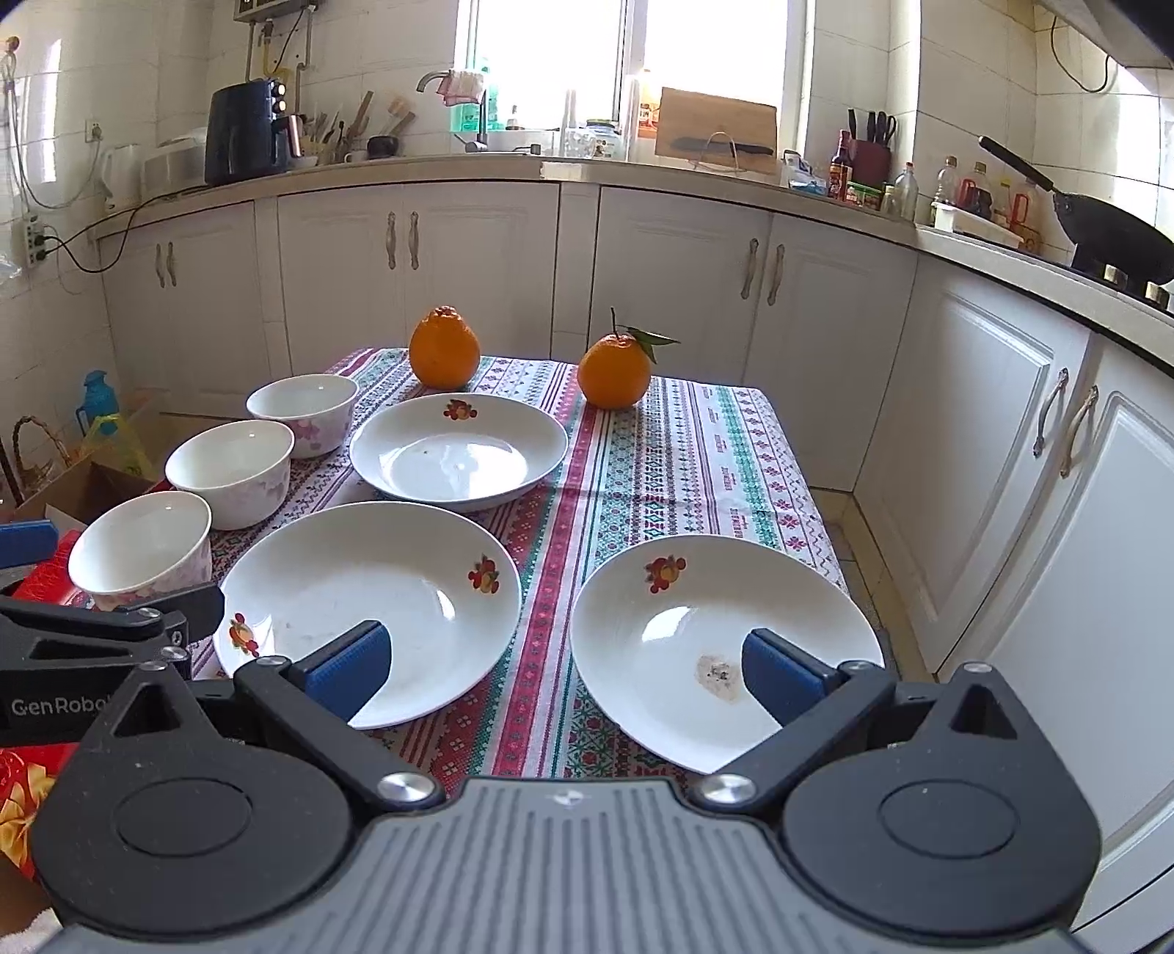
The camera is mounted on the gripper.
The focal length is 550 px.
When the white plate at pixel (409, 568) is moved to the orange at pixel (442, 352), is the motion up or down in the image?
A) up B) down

A)

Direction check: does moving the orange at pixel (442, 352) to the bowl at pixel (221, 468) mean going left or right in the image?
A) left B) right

A)

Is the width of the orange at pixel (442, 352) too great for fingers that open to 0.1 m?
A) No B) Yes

A)

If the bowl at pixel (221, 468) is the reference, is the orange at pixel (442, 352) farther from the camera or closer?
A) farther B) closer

A)

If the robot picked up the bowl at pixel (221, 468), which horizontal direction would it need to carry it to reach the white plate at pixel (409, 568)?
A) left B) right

B)

